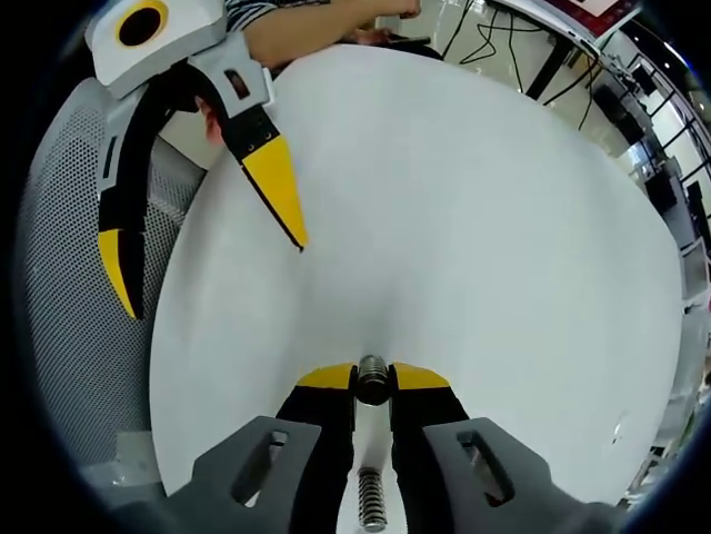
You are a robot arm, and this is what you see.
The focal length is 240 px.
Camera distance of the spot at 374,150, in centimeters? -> about 17.9 centimeters
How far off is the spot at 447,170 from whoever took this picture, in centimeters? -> about 17.7 centimeters
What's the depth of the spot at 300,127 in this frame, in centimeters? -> about 18.5 centimeters
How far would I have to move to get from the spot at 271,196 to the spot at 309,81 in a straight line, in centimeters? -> about 21.5 centimeters
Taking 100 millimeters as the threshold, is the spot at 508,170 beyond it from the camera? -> yes
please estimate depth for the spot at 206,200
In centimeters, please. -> about 16.5 centimeters
